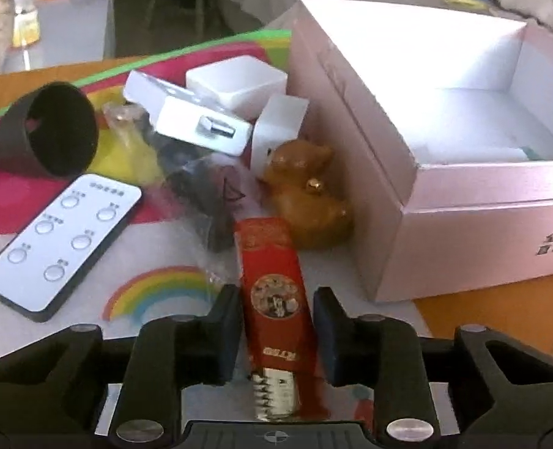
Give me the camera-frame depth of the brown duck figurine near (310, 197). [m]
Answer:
The camera is 0.189 m from the brown duck figurine near (310, 197).
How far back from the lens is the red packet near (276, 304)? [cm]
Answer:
The camera is 13.5 cm from the red packet near (276, 304).
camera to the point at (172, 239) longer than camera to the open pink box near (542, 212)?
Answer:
Yep
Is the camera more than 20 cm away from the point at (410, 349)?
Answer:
Nope
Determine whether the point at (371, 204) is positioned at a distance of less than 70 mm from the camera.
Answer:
Nope
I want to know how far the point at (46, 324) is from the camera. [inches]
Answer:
I'd say 6.1 in.
